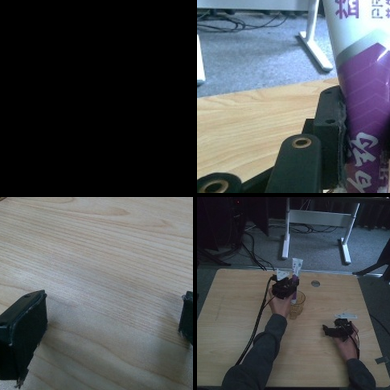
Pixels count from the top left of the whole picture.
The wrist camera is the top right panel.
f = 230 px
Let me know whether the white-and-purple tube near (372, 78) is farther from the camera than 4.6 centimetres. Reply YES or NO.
YES
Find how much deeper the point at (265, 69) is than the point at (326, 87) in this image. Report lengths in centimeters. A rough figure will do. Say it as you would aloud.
one hundred eleven centimetres
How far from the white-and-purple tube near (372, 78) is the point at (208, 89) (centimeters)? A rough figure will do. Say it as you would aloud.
one hundred thirty-one centimetres
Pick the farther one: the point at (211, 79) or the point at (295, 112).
the point at (211, 79)
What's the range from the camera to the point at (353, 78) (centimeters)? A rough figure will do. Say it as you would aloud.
eight centimetres
